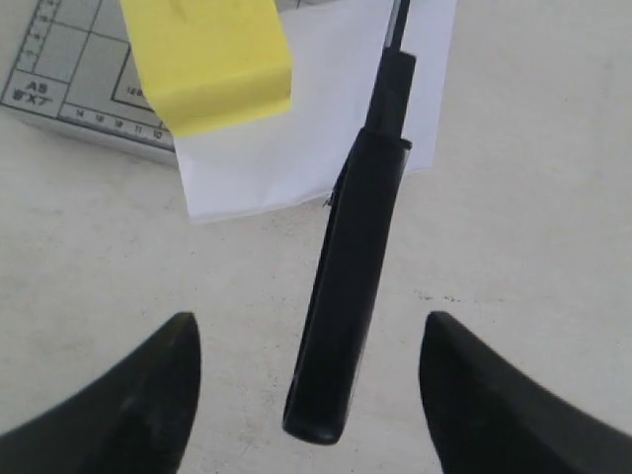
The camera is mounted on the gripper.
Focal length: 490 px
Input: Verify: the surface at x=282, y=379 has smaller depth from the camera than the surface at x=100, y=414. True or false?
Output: False.
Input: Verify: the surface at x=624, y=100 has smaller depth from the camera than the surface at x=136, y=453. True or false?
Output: False.
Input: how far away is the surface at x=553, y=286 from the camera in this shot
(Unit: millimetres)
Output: 292 millimeters.
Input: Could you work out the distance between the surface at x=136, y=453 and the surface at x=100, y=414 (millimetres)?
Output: 11 millimeters.
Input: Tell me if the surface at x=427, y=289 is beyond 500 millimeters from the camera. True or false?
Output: False.
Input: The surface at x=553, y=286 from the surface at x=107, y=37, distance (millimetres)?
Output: 290 millimeters.
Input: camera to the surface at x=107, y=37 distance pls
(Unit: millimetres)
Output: 264 millimeters.
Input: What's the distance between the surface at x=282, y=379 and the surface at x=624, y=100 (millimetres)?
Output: 274 millimeters.
